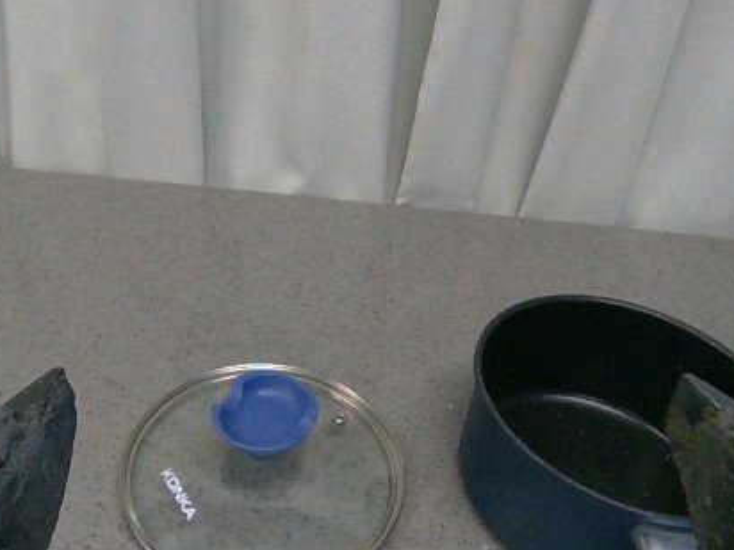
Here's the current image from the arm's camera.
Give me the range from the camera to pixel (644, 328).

0.466 meters.

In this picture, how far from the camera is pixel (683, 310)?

0.636 meters.

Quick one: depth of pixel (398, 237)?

0.679 meters.

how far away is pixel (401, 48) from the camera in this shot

0.648 meters.

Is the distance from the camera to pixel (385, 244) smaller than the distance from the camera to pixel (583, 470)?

Nope.

